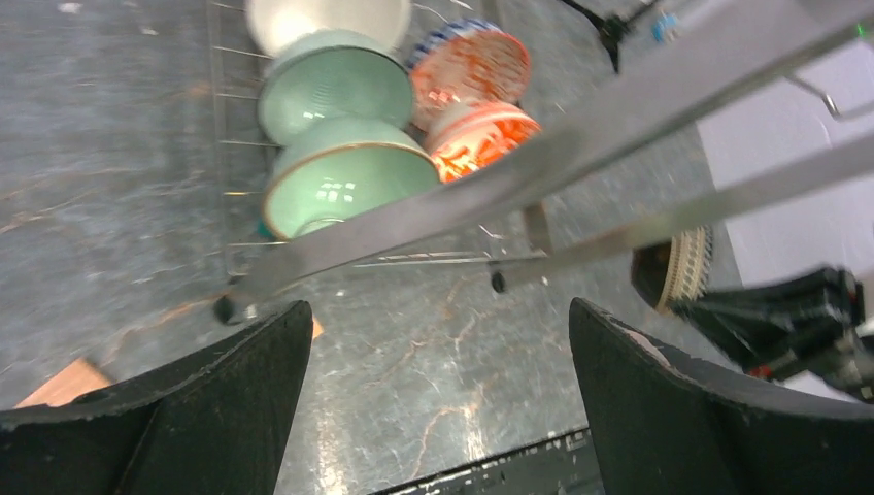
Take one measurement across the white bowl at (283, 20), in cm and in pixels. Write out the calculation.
Actual size ≈ 11.8 cm
Edge pixels: (248, 28), (407, 28)
Size in pixels = 407 - 248 = 159 px
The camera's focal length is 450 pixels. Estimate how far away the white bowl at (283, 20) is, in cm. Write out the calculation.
Distance from the camera = focal length * actual size / size in pixels = 450 * 11.8 / 159 = 33.4 cm
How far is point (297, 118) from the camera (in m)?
0.311
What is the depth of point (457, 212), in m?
0.162
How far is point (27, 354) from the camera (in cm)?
26.4
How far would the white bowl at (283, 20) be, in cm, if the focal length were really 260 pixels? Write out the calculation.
Distance from the camera = focal length * actual size / size in pixels = 260 * 11.8 / 159 = 19.3 cm
